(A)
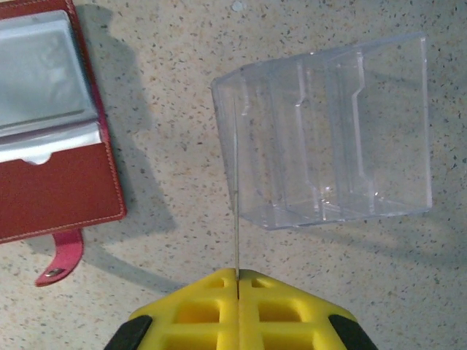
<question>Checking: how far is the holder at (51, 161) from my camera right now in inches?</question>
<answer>Approximately 8.0 inches</answer>
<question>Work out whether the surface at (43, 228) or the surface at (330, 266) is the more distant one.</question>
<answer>The surface at (330, 266)</answer>
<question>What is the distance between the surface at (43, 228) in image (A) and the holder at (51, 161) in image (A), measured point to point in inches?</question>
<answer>Approximately 2.0 inches</answer>
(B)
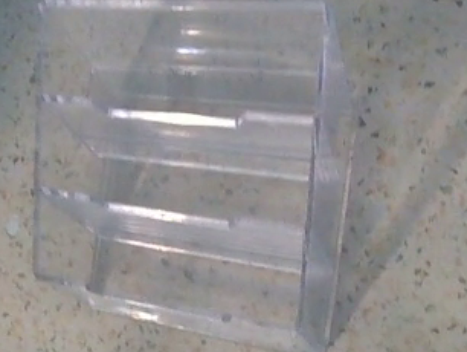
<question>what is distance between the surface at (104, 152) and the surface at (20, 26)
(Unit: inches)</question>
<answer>Approximately 3.5 inches</answer>
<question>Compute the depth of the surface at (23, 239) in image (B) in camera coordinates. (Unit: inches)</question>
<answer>Approximately 10.9 inches</answer>
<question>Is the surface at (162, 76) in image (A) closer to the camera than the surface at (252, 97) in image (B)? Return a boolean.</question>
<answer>True</answer>
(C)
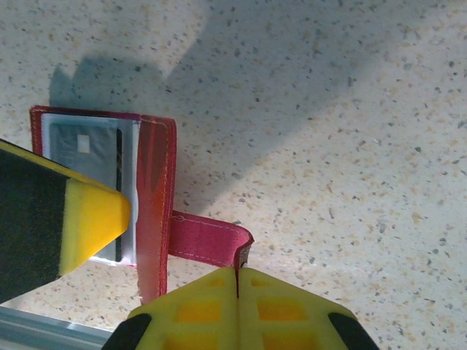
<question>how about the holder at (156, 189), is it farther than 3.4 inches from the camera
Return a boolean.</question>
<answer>True</answer>
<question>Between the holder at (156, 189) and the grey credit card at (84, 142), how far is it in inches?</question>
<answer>Approximately 2.2 inches</answer>
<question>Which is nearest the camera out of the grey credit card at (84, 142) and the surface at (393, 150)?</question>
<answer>The surface at (393, 150)</answer>
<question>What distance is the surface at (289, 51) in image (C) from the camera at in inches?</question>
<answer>Approximately 5.8 inches</answer>
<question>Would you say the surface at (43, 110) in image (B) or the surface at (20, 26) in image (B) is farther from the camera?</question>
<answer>The surface at (20, 26) in image (B)</answer>
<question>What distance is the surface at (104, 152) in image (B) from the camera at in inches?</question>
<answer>Approximately 9.7 inches</answer>
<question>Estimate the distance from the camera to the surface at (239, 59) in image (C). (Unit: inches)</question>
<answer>Approximately 6.1 inches</answer>
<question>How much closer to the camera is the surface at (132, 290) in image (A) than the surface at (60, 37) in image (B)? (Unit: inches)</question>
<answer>1.7 inches</answer>
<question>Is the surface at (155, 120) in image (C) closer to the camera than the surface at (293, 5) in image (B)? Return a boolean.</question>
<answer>True</answer>
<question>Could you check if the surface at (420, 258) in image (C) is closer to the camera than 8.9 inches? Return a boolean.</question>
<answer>True</answer>
